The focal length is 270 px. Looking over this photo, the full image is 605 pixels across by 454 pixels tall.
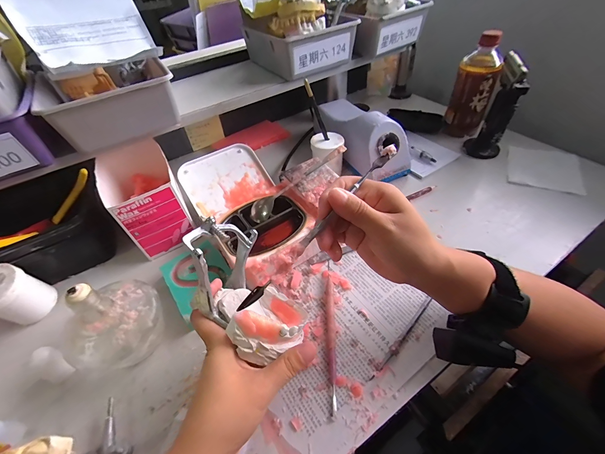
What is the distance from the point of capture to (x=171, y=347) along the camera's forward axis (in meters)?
0.316

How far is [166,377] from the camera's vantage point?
0.295m

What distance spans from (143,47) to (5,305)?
37.3cm

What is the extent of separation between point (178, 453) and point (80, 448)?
146mm

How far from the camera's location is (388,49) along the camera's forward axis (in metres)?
0.525

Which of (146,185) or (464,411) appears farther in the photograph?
(146,185)

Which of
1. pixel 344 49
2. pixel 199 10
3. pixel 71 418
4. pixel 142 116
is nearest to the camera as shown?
pixel 71 418

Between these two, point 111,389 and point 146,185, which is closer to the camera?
point 111,389

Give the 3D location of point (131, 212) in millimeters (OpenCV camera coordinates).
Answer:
(-216, -19, 347)

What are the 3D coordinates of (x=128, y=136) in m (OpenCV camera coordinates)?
(-0.234, -0.122, 0.371)

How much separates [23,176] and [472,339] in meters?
0.540

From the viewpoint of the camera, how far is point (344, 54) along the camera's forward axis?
0.486 m

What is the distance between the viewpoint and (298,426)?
0.840 feet

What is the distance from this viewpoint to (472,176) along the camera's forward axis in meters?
0.468

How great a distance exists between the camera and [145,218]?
36.1cm

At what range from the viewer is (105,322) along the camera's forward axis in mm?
265

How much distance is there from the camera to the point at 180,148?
0.582 meters

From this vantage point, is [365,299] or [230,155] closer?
[365,299]

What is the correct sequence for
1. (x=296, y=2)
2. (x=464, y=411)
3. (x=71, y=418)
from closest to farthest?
(x=71, y=418), (x=464, y=411), (x=296, y=2)

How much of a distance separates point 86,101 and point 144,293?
23.7cm

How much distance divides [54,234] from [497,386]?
584mm

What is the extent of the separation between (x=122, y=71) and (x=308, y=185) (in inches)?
11.79

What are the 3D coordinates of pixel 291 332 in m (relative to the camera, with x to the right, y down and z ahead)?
(-0.009, 0.088, 0.229)
